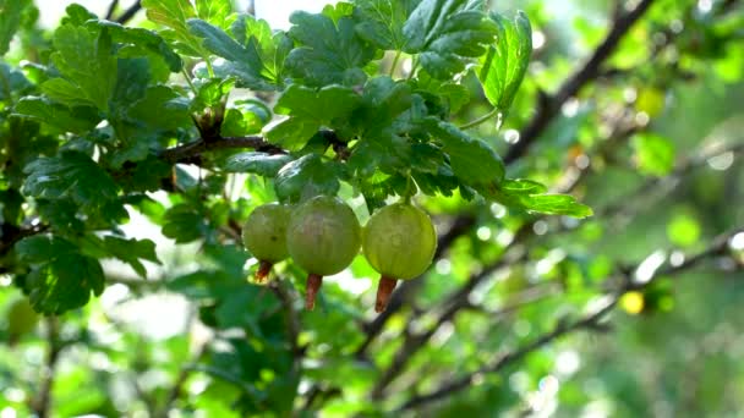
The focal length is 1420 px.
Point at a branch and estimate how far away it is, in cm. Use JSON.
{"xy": [561, 330], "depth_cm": 56.4}
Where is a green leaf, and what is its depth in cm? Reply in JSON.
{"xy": [536, 198], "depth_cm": 30.6}
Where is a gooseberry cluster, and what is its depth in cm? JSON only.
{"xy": [340, 242], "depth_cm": 29.9}
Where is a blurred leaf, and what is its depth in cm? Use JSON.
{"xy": [505, 60], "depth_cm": 31.1}
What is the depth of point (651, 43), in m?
0.67
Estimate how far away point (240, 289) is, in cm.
45.1
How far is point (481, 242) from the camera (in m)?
0.57
